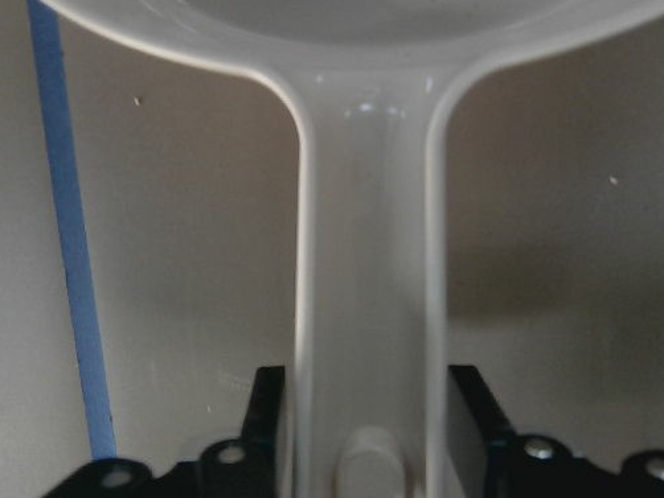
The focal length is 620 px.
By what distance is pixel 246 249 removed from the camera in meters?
0.202

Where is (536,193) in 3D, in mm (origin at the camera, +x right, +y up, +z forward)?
(62, 17, 190)

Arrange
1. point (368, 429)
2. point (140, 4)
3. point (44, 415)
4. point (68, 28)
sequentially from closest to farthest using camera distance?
point (368, 429), point (140, 4), point (68, 28), point (44, 415)

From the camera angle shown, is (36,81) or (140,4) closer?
(140,4)

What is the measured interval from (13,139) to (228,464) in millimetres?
153

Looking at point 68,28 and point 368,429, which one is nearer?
point 368,429

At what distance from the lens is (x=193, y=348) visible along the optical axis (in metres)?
0.209

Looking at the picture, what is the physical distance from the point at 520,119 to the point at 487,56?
0.115 feet

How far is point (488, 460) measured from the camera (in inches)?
4.55

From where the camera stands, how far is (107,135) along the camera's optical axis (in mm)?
201

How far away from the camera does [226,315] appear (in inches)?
8.12

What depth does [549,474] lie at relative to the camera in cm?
10.6

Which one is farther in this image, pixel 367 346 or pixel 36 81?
pixel 36 81

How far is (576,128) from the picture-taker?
18.6cm

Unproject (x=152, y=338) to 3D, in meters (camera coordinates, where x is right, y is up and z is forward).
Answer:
(-0.061, -0.031, 0.210)

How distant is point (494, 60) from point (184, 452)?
14.9 cm

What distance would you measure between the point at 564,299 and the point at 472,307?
2.8cm

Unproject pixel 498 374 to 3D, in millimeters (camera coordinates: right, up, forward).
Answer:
(53, -41, 200)

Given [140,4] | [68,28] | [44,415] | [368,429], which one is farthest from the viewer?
[44,415]

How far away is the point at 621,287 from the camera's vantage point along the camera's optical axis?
0.628ft

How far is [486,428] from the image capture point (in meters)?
0.121

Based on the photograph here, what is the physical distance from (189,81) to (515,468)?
0.149 meters

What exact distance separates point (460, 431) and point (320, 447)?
34 millimetres
